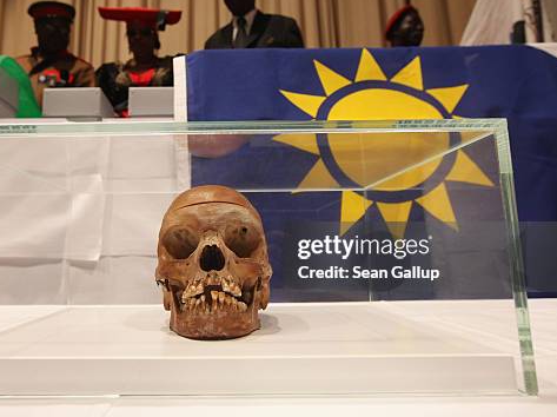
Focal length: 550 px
(1) The brown skull bone vs the white display platform at (223,364), which is nearer the lens?
Solution: The white display platform is the nearer one.
